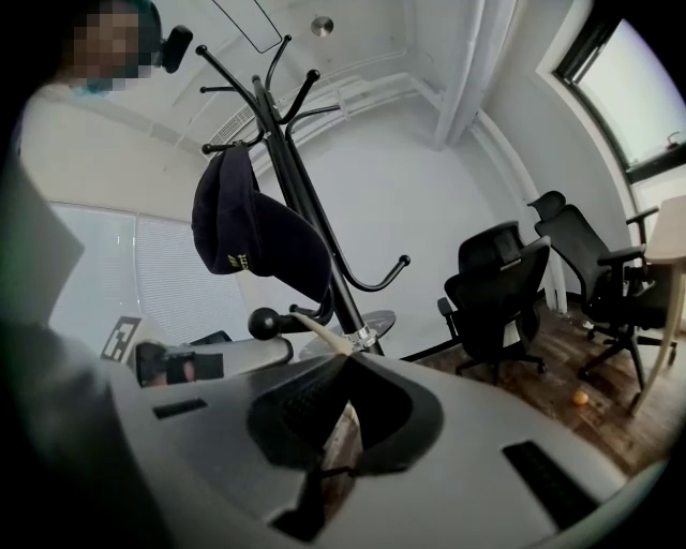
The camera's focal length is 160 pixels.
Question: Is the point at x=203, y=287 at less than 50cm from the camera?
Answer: no

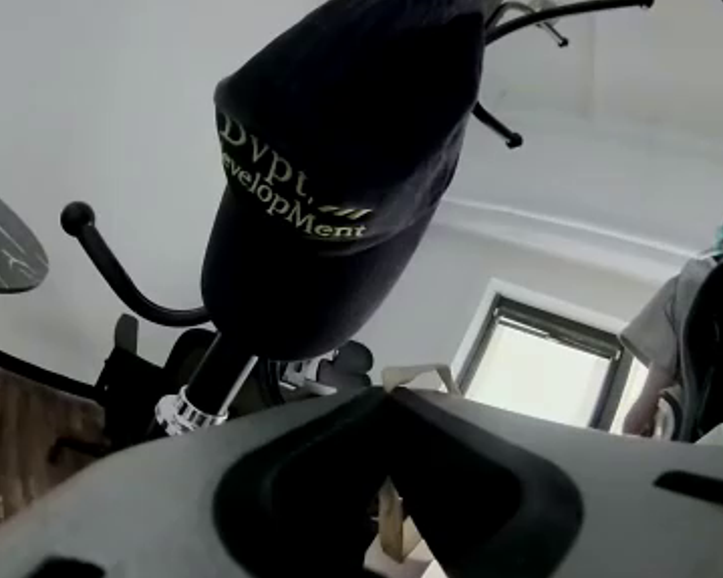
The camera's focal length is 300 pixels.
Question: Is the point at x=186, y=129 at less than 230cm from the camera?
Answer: yes

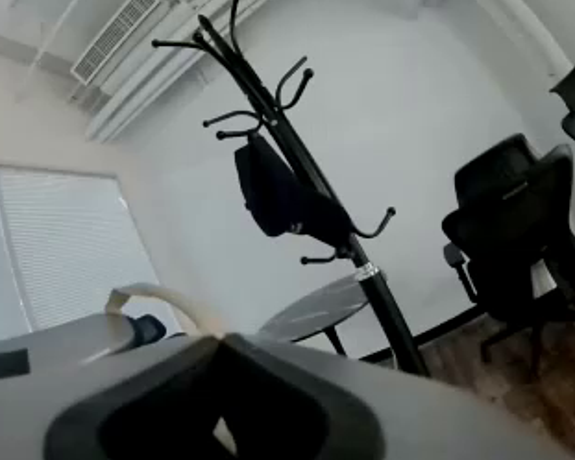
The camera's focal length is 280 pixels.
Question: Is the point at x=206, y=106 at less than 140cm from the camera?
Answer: no

